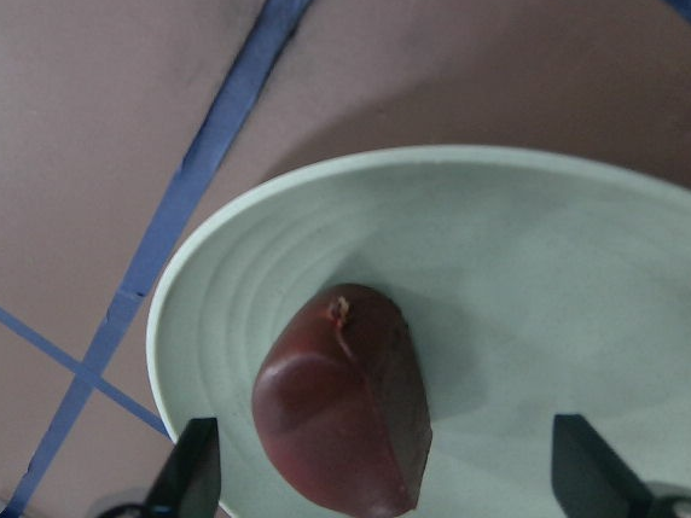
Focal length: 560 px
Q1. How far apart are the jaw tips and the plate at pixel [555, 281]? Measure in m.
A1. Roughly 0.06 m.

